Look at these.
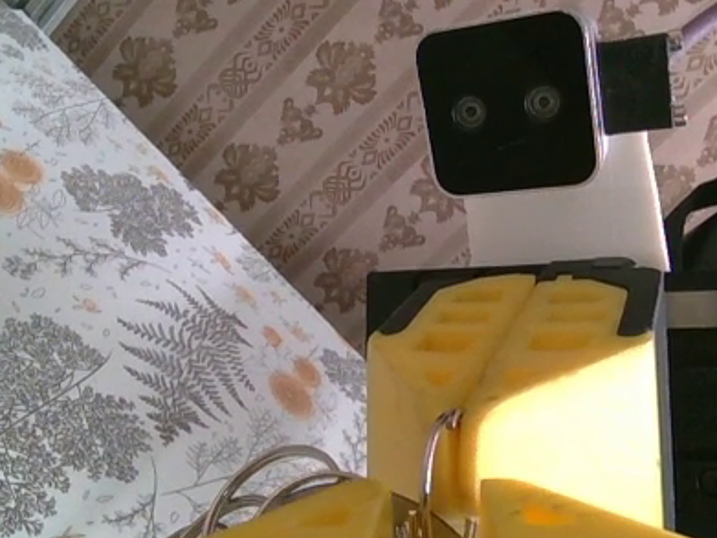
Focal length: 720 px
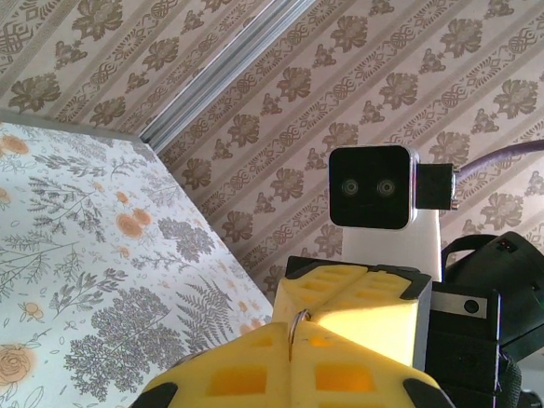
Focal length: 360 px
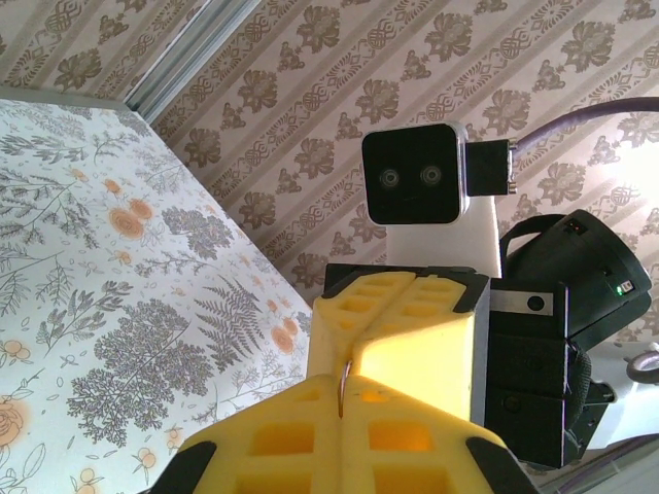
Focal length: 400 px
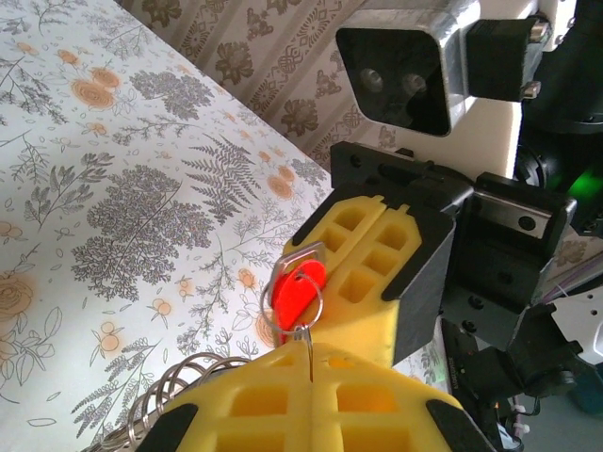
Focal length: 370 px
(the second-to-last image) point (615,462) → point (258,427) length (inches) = 31
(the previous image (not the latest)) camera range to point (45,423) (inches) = 10
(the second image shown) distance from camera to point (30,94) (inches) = 19
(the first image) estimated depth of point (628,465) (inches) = 4
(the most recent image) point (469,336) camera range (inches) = 22
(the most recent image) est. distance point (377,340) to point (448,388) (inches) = 16
